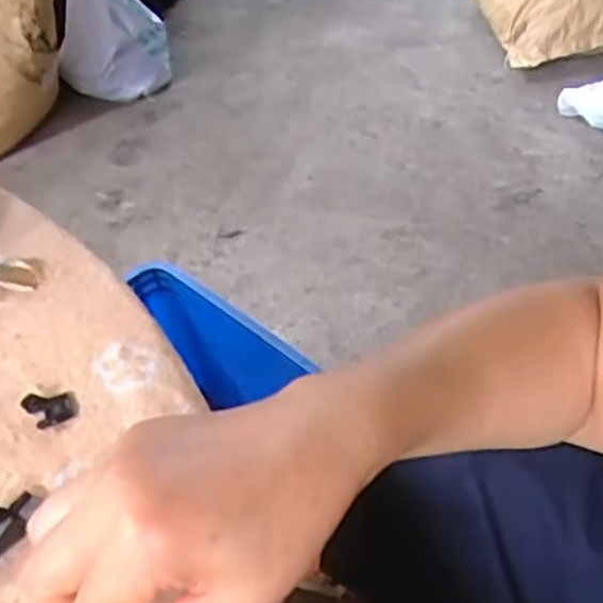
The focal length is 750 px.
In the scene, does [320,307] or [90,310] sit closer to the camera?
[90,310]

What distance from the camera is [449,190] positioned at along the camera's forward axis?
5.334ft

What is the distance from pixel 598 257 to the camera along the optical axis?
4.992 ft

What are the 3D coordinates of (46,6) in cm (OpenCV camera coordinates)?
(-49.5, -57.1, 144.5)

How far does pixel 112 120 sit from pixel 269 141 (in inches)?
14.13

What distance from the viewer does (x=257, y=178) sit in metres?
1.586

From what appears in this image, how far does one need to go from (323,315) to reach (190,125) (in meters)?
0.574

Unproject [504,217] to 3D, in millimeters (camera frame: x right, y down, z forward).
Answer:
(433, -180, 1585)

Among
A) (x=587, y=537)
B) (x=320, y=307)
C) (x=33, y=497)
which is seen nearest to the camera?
(x=33, y=497)

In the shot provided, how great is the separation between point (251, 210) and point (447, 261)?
0.416 metres

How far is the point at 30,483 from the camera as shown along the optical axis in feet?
1.140

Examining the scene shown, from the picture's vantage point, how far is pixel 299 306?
4.641 feet

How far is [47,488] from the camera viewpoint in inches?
13.61

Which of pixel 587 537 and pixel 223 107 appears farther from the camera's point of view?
pixel 223 107

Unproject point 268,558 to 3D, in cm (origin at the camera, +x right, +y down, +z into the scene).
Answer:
(-1.1, 8.3, 24.1)

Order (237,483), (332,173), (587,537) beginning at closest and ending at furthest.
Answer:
(237,483)
(587,537)
(332,173)

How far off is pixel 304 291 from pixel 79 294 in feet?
3.322

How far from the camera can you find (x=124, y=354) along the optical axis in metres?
0.397

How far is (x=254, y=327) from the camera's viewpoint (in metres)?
1.015

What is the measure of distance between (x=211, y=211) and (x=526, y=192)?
0.691 meters

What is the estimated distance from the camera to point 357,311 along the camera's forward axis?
4.525 feet

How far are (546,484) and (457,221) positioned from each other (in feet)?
4.014

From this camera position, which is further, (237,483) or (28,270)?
(28,270)
